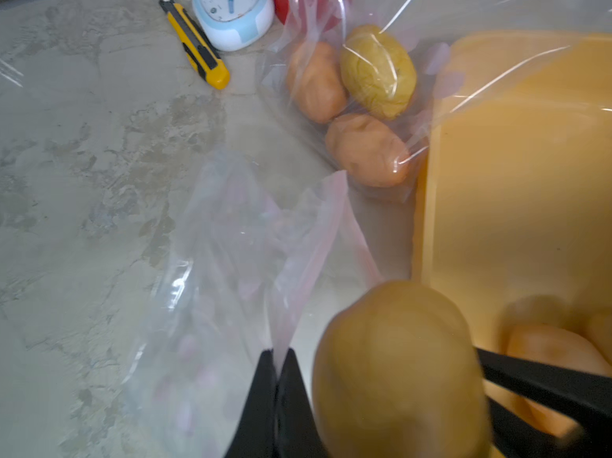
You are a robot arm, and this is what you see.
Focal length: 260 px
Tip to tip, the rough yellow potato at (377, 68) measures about 8.4 cm.
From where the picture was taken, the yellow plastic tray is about 28.5 cm away.
